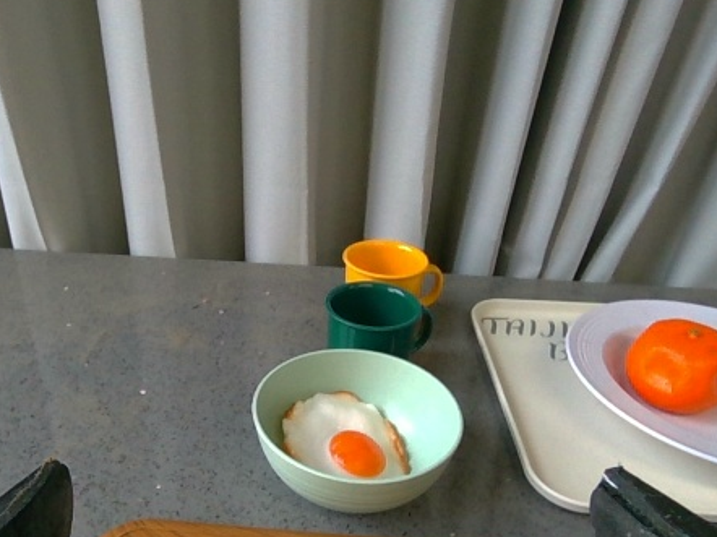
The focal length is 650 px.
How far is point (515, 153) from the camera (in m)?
0.61
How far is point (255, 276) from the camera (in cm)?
67.8
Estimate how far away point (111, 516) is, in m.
0.40
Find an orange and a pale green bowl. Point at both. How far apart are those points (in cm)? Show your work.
Orange: pixel (685, 367), depth: about 45.4 cm
Pale green bowl: pixel (411, 396), depth: about 44.5 cm
Offset across the image: about 19.8 cm
Depth offset = 45.4 - 44.5 = 0.9 cm
Total distance = sqrt(offset across the image^2 + depth offset^2) = sqrt(19.8^2 + 0.9^2) = 19.8 cm
